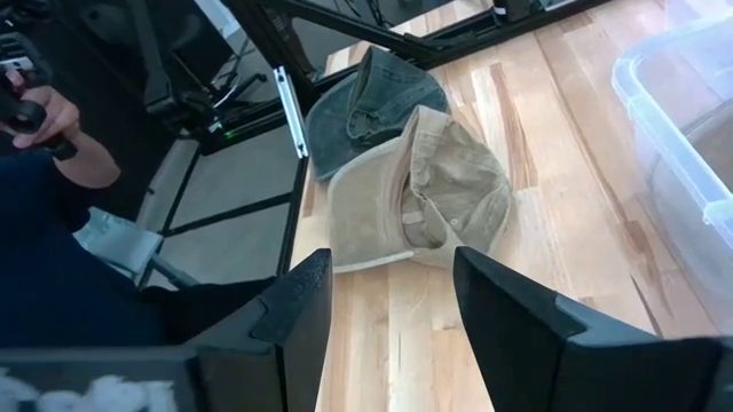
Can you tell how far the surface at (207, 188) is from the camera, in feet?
The scene depth at the surface at (207, 188) is 8.1 feet.
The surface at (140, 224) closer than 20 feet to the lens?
yep
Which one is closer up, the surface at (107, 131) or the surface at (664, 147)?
In this photo, of the surface at (107, 131) and the surface at (664, 147), the one closer to the camera is the surface at (664, 147).
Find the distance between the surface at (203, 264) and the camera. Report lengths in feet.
The z-distance from the camera to the surface at (203, 264) is 6.6 feet.
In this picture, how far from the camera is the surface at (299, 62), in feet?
The scene depth at the surface at (299, 62) is 2.0 feet.
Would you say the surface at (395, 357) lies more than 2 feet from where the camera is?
nope
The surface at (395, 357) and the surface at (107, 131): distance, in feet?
A straight line from the surface at (395, 357) to the surface at (107, 131) would be 9.5 feet long.
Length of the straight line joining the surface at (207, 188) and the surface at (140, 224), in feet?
A string stretched from the surface at (207, 188) to the surface at (140, 224) would measure 2.0 feet.
